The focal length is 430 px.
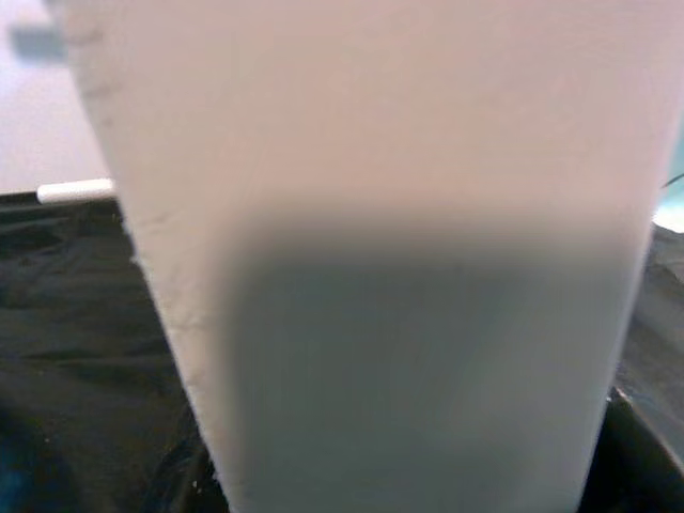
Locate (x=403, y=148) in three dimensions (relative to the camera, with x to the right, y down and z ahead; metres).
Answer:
(0.007, -0.011, 0.047)

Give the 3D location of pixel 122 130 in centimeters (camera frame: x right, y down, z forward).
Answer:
(-2.3, -1.3, 4.6)

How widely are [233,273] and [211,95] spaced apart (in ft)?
0.067

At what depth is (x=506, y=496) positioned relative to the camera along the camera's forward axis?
0.062m

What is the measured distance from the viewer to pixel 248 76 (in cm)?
4.5

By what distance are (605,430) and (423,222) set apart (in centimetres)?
4.2

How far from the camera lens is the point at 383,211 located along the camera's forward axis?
5.0 centimetres

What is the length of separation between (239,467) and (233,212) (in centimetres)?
3.6

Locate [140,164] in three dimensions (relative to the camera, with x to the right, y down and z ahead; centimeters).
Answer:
(-2.2, -1.0, 4.7)

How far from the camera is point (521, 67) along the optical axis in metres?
0.044

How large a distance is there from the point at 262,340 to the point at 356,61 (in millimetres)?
35

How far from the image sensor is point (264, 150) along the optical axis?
4.7 cm

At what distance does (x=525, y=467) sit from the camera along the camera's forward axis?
0.060 meters

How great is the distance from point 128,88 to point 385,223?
3.1 cm

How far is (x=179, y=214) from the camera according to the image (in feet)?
0.162

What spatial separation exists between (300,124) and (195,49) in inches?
0.50

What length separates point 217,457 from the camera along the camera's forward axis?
60 mm

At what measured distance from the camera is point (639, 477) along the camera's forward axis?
0.193ft
